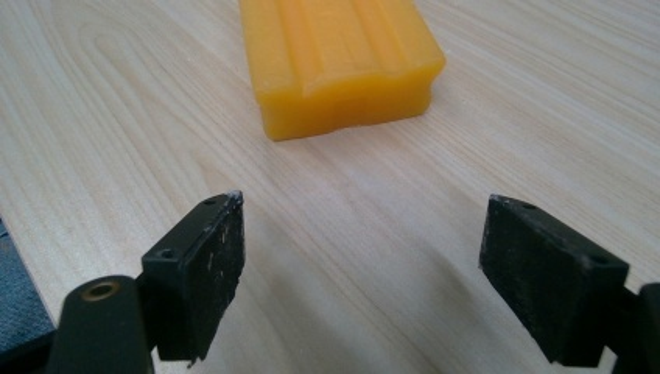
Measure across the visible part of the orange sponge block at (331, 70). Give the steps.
Actual size ≈ 7.0 cm
Opposite edges: (249, 70), (441, 70)
Size in the image = 441 - 249 = 192 px
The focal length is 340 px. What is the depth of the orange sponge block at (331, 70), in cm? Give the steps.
Depth = focal length · actual size / size in the image = 340 · 7.0 / 192 = 12.4 cm
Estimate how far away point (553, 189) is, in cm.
13.3
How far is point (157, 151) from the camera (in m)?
0.141
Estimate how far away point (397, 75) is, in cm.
12.2
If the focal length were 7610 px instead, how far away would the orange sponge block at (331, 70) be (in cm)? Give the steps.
Depth = focal length · actual size / size in the image = 7610 · 7.0 / 192 = 277.4 cm
